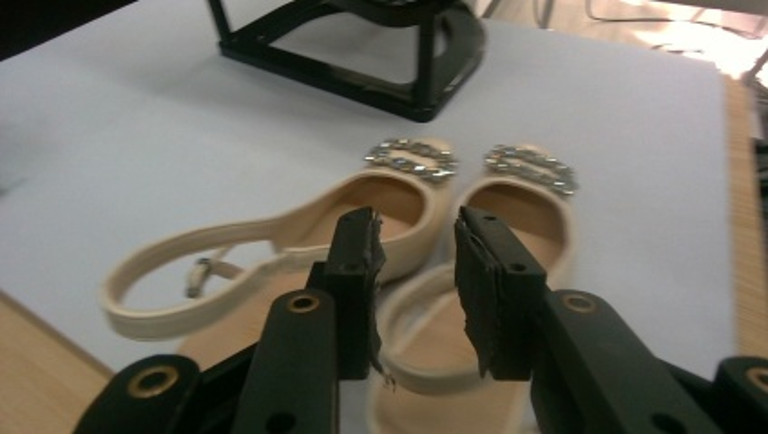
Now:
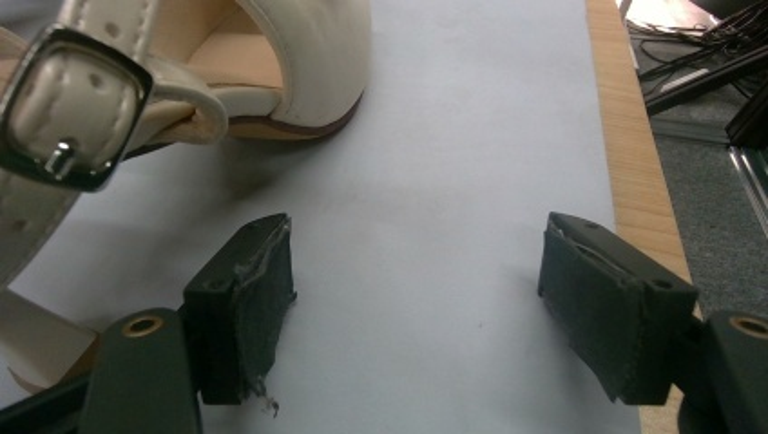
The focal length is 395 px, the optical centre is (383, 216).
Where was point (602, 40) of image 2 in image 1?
[736, 225]
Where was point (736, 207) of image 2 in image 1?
out of view
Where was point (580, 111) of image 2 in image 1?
[717, 315]
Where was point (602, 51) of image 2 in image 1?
[735, 237]
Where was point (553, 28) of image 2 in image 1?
[698, 225]
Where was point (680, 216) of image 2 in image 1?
out of view
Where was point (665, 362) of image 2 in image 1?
on the gripper
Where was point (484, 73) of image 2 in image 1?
[644, 266]
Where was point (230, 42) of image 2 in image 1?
hidden
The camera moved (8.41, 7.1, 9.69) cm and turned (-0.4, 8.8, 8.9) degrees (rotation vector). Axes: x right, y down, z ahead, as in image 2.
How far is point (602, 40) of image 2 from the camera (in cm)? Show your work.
In image 1: (736, 225)
Lens distortion: small
Without the rotation = (736, 225) rotated by (0.4, -8.8, -8.9) degrees = (637, 177)
Parallax in y = 177 - 40 = 137 px
Pixels from centre = 177 - 216 = -39 px
Depth = (focal length × move down - pixels from centre × move ahead) / parallax = (395 × 7.1 - (-39) × 9.69) / 137 = (2804.5 - (-377.91)) / 137 = 3182.41 / 137 = 23.2 cm
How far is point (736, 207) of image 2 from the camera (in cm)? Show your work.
In image 1: out of view, so can't triangulate
Depth ≈ 84.1 cm
